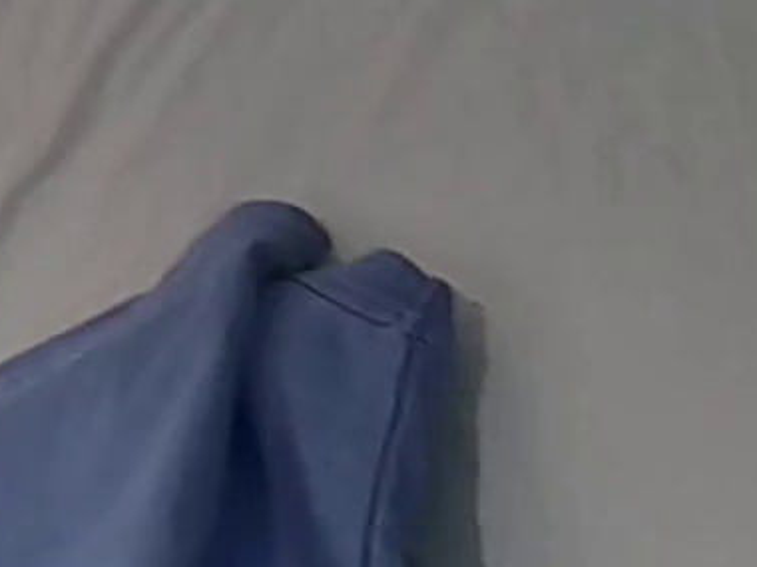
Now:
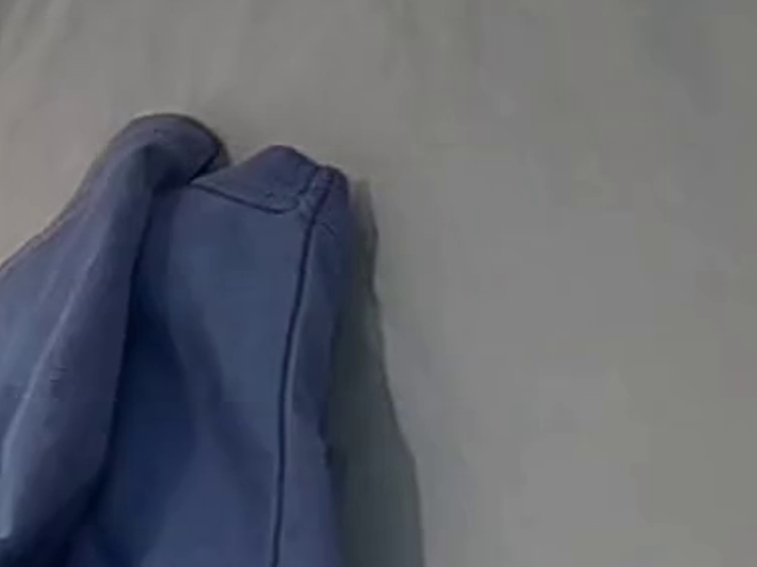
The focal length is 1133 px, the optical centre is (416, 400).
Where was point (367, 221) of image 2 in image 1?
[473, 346]
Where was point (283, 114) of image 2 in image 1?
[404, 217]
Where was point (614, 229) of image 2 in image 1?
[740, 393]
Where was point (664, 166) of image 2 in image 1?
out of view
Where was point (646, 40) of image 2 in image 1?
out of view
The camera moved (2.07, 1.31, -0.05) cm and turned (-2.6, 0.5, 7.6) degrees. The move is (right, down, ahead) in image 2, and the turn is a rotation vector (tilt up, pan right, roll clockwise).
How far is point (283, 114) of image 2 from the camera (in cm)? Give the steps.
Match in image 1: (404, 217)
Lens distortion: too large to triangulate
Depth ~ 26.1 cm
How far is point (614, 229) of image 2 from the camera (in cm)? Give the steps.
Match in image 1: (740, 393)
Lens distortion: too large to triangulate
Depth ~ 20.7 cm
